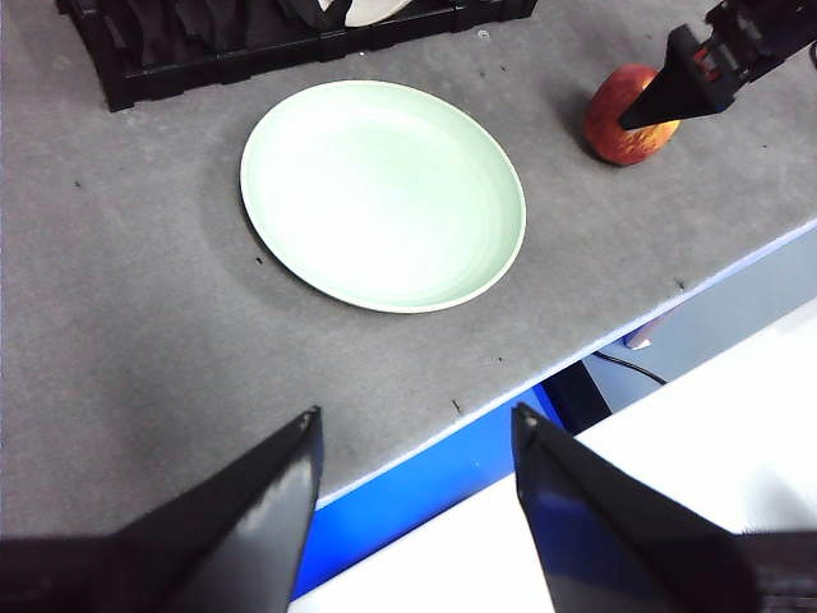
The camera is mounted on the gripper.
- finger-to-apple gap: 409 millimetres
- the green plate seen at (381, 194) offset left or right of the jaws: left: 27 millimetres
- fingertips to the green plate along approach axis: 308 millimetres
